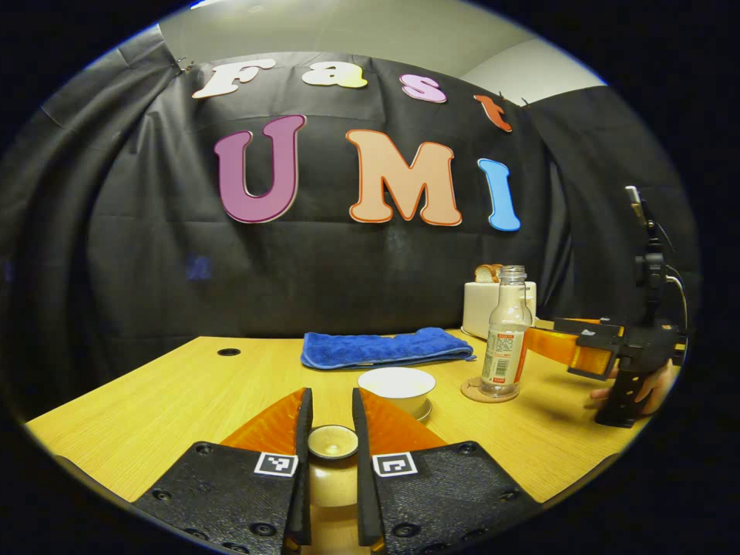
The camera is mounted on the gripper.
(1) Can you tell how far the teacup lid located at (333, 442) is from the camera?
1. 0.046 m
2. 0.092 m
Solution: 2
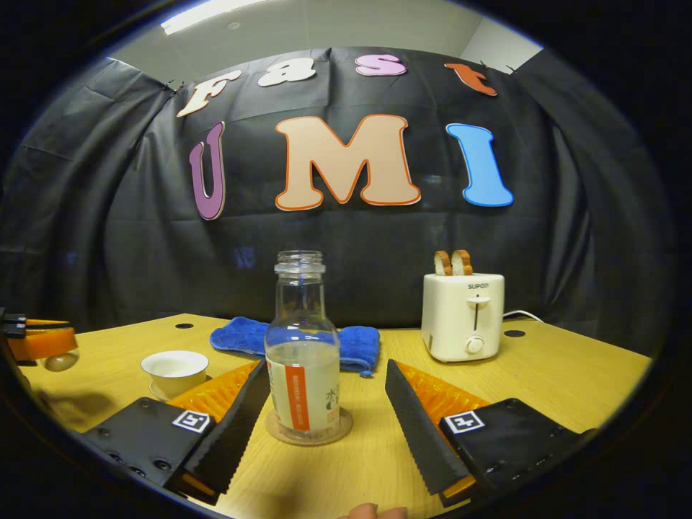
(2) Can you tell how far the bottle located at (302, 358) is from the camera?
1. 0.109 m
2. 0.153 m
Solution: 2
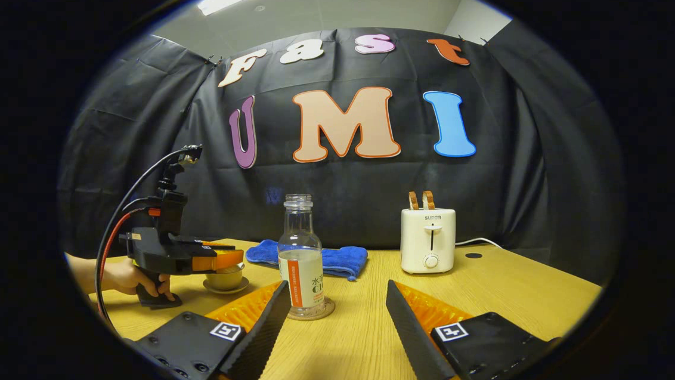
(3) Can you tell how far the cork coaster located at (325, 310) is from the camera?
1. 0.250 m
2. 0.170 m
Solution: 1
